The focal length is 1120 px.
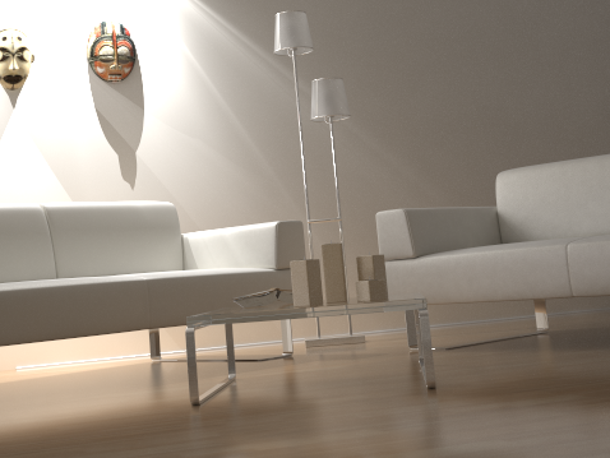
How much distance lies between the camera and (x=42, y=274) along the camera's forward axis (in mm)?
4656

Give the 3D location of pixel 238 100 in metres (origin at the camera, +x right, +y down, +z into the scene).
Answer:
(-0.37, -0.70, 6.08)

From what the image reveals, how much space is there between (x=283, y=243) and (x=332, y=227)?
4.67 ft

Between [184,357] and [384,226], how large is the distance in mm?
1334

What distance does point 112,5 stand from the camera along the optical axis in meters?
5.86

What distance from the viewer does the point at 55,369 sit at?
5.35 meters

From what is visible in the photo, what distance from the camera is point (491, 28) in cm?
668

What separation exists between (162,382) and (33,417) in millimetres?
915

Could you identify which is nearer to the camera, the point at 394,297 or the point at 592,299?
the point at 394,297

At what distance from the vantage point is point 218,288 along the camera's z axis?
14.9 feet

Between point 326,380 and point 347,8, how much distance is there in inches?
124

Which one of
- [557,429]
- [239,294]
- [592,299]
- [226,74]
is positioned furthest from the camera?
[592,299]

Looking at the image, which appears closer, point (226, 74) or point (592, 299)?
point (226, 74)

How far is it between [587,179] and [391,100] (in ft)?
6.11

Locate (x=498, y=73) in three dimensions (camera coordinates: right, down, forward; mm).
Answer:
(1154, -930, 6669)

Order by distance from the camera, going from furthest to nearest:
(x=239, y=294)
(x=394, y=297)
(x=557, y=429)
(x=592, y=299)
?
(x=592, y=299) → (x=239, y=294) → (x=394, y=297) → (x=557, y=429)

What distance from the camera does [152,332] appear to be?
541 centimetres

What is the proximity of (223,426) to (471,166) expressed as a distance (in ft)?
13.3

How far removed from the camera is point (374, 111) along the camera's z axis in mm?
6367

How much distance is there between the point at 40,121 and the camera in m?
5.69

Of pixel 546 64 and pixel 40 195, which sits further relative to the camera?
pixel 546 64

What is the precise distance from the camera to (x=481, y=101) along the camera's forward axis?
661 cm

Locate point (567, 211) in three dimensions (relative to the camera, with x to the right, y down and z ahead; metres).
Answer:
(1.10, -0.08, 4.80)
